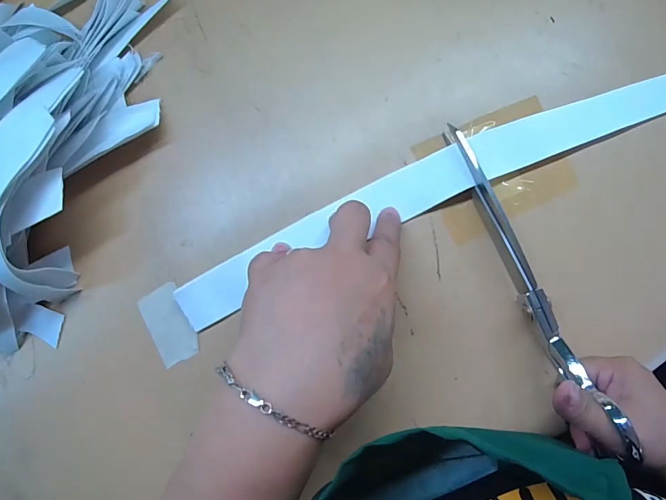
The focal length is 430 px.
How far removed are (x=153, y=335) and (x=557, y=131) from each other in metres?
0.32

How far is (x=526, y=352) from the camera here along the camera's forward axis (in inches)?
9.97

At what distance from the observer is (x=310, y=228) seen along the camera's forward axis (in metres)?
0.27

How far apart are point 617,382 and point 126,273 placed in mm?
337

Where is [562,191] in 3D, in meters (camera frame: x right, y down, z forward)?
(0.156, -0.045, 0.262)

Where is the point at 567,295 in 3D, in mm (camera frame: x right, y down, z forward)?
(161, 29, 259)

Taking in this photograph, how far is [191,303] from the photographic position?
275mm

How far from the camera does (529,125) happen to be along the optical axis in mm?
263

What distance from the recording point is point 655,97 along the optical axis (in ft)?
0.84

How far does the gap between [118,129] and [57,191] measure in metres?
0.07

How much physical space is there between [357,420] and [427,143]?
0.19m

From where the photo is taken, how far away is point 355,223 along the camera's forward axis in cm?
22.2

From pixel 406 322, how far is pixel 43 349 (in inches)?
11.68

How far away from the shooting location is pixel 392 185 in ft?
0.89

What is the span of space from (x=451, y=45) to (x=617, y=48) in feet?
0.48

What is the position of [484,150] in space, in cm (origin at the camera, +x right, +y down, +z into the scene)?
(9.7, -6.8, 26.2)

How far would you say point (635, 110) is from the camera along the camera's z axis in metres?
0.26

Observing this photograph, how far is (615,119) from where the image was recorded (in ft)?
0.84
